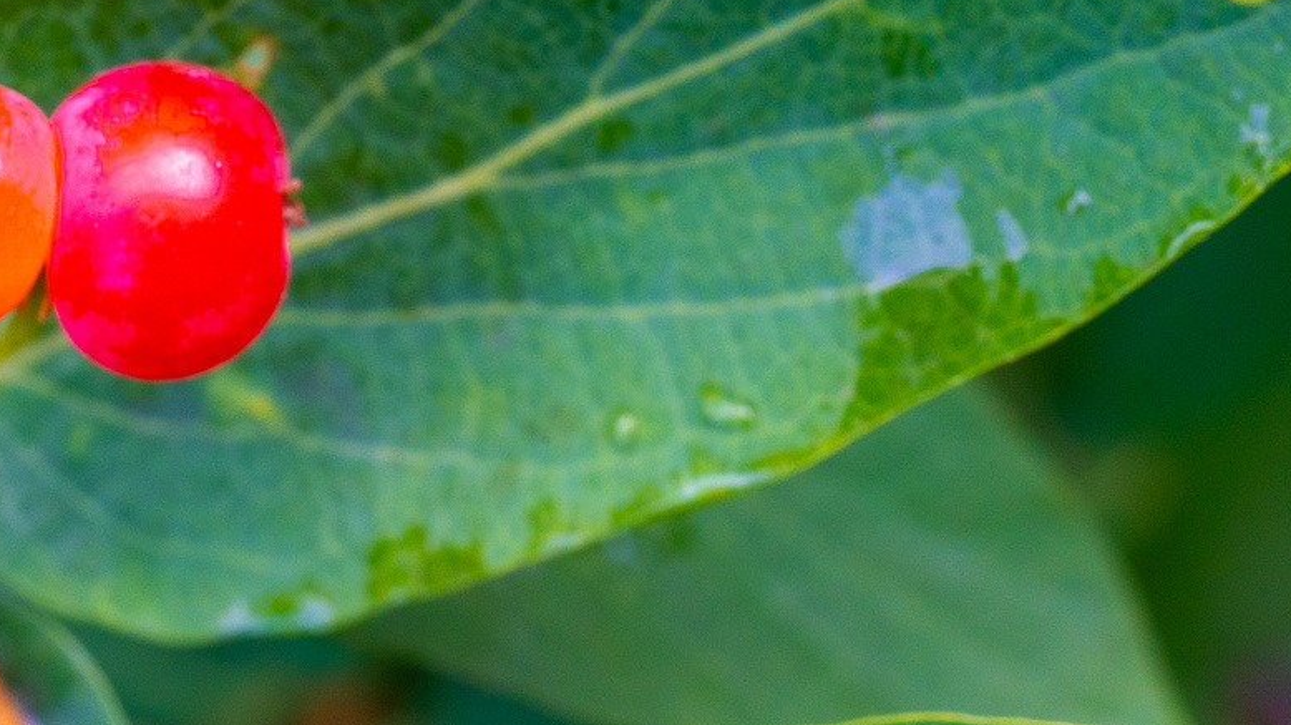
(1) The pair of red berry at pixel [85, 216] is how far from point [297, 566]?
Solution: 17 mm
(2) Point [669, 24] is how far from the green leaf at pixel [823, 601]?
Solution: 31 mm
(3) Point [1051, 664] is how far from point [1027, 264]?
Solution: 30 mm
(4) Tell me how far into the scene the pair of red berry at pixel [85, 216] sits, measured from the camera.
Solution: 73 mm
